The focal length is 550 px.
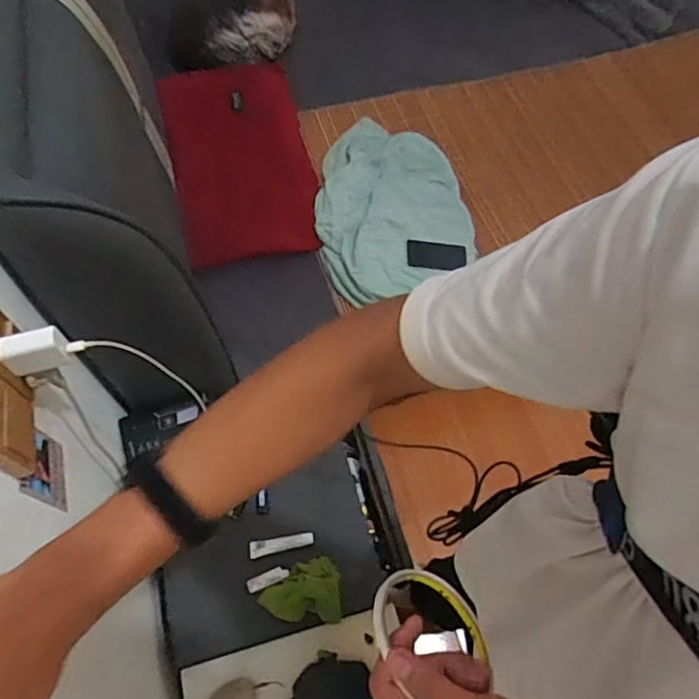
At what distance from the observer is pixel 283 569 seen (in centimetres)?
105.8

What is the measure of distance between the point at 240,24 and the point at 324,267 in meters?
0.952

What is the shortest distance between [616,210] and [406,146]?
143.7cm

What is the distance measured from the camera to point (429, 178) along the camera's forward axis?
157.3 centimetres

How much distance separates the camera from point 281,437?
0.369m

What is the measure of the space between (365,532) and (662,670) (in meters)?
0.918

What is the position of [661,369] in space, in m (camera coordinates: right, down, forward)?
(0.139, 0.009, 0.247)

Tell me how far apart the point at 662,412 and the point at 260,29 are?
6.474 feet

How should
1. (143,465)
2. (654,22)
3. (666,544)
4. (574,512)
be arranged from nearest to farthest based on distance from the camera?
(666,544) < (143,465) < (574,512) < (654,22)

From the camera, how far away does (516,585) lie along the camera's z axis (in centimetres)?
50.9

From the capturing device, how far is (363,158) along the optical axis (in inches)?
64.04

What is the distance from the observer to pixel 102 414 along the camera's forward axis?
1.102 meters

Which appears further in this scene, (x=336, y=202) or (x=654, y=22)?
(x=654, y=22)

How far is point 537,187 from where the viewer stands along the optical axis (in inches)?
69.80

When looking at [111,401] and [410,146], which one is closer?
[111,401]

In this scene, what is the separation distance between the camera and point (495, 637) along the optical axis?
1.800 feet

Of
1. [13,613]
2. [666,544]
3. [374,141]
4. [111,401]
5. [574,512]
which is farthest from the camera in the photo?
[374,141]

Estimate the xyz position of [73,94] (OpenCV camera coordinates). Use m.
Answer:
(-0.534, -0.494, 1.073)

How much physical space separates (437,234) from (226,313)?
0.577 m

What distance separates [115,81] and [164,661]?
109.3 centimetres

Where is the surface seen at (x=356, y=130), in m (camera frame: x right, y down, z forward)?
(0.022, -0.676, 1.714)

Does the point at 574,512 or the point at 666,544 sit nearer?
the point at 666,544

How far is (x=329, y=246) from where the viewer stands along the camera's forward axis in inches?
57.62
